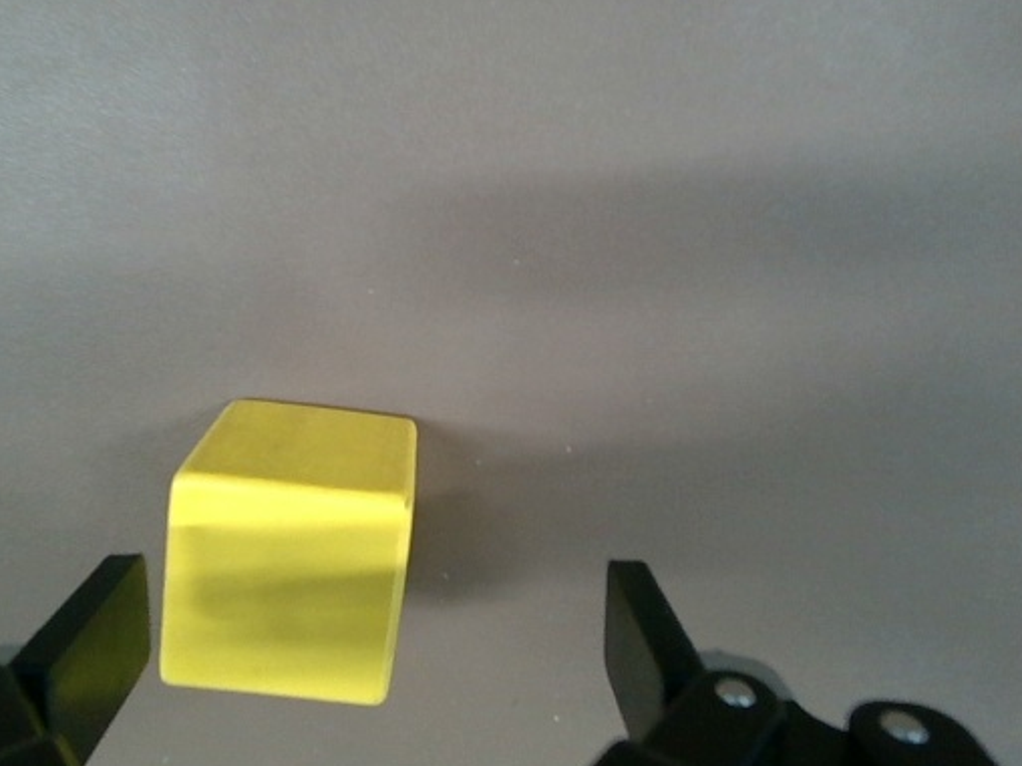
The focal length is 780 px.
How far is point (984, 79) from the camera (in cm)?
18.6
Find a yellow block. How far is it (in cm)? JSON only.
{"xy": [290, 523], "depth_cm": 15.9}
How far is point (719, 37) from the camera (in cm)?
18.6
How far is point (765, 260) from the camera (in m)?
0.196
